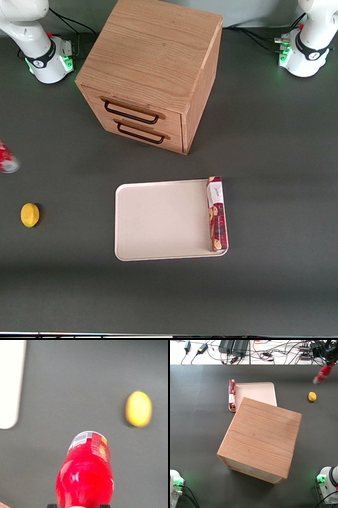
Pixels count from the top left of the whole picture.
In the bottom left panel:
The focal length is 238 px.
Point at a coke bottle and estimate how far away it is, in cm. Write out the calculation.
Location: (84, 482)
Opposite edges: (56, 497), (111, 497)
Size in the image = 111 - 56 = 55 px
Real size ~ 4.2 cm
Distance = focal length * real size / size in the image = 238 * 4.2 / 55 = 18.2 cm
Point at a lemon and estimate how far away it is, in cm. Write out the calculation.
Location: (139, 408)
Opposite edges: (137, 427), (140, 391)
Size in the image = sqrt((140 - 137)**2 + (427 - 391)**2) = 36 px
Real size ~ 8.7 cm
Distance = focal length * real size / size in the image = 238 * 8.7 / 36 = 57.5 cm
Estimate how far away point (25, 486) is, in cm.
61.8
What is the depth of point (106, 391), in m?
0.600
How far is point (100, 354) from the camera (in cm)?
59.1
